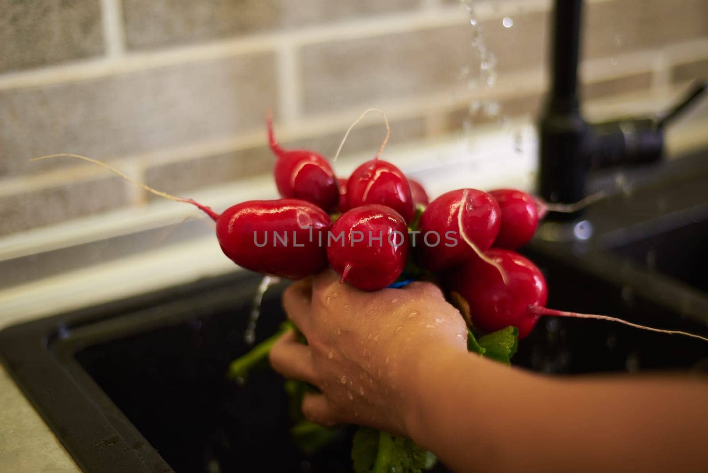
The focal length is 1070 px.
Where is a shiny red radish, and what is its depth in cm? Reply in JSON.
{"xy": [260, 225], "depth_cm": 54.8}
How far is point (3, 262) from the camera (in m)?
0.71
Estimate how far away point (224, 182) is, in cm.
81.5
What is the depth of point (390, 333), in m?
0.52
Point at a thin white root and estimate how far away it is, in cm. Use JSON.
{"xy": [133, 181], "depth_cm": 59.1}
